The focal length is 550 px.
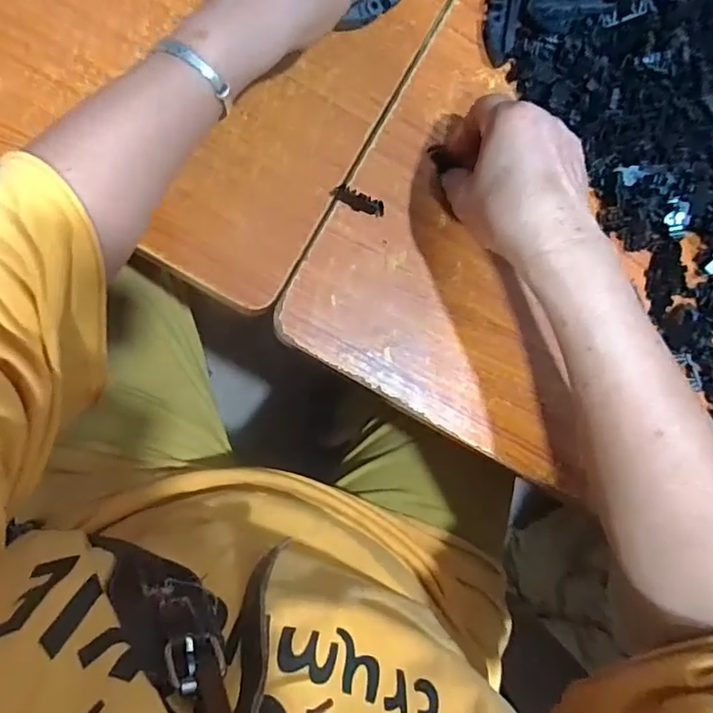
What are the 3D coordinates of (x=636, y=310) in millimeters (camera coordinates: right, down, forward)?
(144, -24, 294)

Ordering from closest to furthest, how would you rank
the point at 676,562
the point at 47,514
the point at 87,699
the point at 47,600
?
the point at 87,699, the point at 47,600, the point at 676,562, the point at 47,514

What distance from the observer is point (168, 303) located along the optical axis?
48.6 cm

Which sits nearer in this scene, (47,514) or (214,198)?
(214,198)

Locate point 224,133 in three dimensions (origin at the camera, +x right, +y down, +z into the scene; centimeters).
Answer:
(-9.1, -15.3, 36.5)

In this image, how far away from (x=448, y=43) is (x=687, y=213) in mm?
214

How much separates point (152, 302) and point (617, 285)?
0.362 m

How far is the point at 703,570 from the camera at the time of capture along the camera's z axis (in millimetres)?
273

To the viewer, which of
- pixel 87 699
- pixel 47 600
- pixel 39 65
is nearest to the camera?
pixel 87 699

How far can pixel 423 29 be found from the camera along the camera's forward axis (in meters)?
0.400

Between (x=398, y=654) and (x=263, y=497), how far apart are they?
15.6 cm

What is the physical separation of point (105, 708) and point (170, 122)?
262mm

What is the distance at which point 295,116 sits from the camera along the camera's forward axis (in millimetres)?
378

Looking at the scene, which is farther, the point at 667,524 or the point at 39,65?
the point at 39,65

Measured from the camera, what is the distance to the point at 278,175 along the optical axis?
373 millimetres

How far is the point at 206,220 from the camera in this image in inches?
14.18

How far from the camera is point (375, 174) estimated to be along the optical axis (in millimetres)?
384

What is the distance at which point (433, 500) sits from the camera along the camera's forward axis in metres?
0.476

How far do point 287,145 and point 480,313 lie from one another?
0.589 feet

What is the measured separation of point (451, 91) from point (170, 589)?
0.371 metres

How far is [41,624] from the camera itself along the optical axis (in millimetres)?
198

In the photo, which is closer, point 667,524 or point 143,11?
point 667,524

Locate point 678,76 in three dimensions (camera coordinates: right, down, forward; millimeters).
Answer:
(234, -206, 414)
